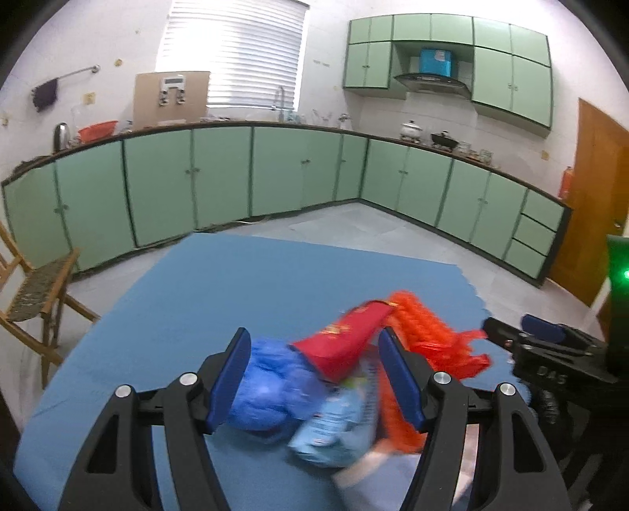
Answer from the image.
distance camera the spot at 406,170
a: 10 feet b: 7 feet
b: 7 feet
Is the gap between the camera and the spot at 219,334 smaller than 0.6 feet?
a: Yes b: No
b: No
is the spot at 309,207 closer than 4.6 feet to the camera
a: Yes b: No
b: No
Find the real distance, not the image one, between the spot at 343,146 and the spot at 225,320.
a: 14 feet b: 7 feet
b: 7 feet
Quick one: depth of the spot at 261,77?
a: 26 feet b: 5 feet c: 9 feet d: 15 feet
b: 5 feet
